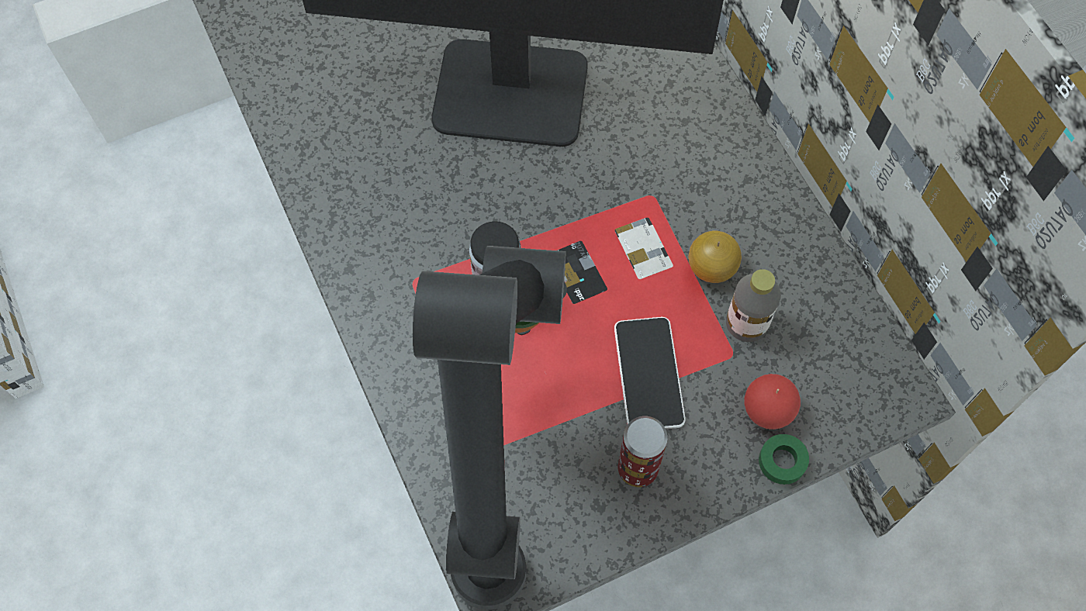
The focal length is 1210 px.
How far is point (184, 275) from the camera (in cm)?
267.2
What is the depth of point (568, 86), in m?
1.812
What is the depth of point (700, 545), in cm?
241.8
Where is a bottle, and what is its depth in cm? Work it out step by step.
Location: (753, 306)
Edges: (732, 298), (775, 312)
Size in pixels = sqrt((775 - 732)**2 + (312 - 298)**2) = 45 px
Real size ~ 5.8 cm
Distance from the camera = focal length * real size / size in pixels = 1210 * 5.8 / 45 = 156.0 cm
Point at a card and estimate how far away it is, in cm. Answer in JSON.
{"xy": [581, 274], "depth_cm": 169.1}
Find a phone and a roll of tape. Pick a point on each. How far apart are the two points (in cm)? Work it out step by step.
Phone: at (649, 371), depth ~ 162.2 cm
Roll of tape: at (790, 447), depth ~ 156.8 cm
Gap across the image ~ 20.1 cm
Depth gap = 162.2 - 156.8 = 5.4 cm
Total distance = sqrt(gap across the image**2 + depth gap**2) = sqrt(20.1**2 + 5.4**2) = 20.8 cm
